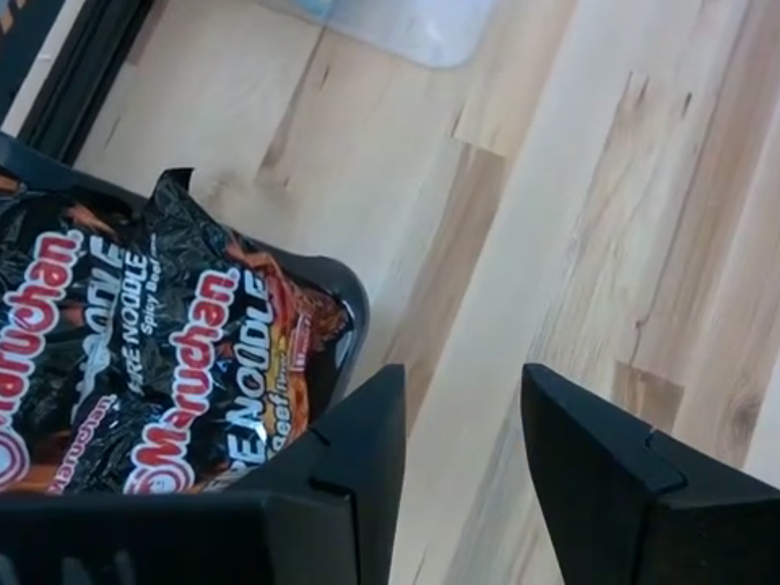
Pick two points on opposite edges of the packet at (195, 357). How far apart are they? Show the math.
Physical size ≈ 7.9 cm
Opposite edges: (113, 330), (306, 393)
Apparent size = sqrt((306 - 113)^2 + (393 - 330)^2) = 203 px
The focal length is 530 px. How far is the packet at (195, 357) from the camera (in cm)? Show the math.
Distance from the camera = focal length * physical size / apparent size = 530 * 7.9 / 203 = 20.6 cm
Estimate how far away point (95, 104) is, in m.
0.283
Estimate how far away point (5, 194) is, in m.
0.182
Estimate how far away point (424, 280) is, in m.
0.287
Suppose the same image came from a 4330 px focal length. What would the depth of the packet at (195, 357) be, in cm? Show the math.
Distance from the camera = focal length * physical size / apparent size = 4330 * 7.9 / 203 = 168.5 cm
